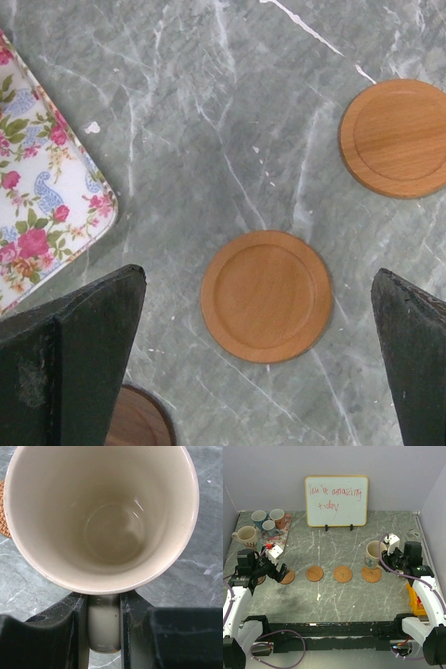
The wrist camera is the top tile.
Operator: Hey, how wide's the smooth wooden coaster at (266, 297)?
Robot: ~9.0 cm
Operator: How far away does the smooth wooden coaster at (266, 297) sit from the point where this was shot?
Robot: ~27.5 cm
